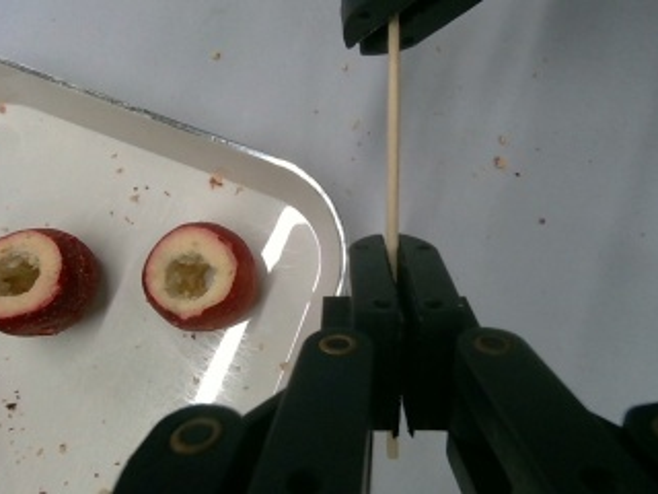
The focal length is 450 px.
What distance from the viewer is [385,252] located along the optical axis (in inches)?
3.53

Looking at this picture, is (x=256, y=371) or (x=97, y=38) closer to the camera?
(x=256, y=371)

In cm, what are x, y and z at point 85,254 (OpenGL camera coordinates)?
(-7.2, -0.2, -13.3)

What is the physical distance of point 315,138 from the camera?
14.9 cm

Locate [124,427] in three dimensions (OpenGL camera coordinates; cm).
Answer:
(-6.2, -5.5, -13.6)

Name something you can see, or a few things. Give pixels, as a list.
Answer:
- thin wooden skewer [393,132]

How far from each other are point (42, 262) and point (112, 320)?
27mm

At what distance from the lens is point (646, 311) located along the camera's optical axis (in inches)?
5.29

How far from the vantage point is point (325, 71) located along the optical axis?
0.152m

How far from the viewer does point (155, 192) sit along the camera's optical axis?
146 mm

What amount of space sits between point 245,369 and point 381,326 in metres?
0.077

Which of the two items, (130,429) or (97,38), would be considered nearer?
(130,429)

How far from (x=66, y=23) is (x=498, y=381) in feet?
0.596

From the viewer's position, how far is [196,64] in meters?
0.155

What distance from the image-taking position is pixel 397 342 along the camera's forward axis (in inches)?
2.85

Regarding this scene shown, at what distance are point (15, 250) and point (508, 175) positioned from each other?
0.149 meters

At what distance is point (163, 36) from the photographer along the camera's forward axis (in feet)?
0.515
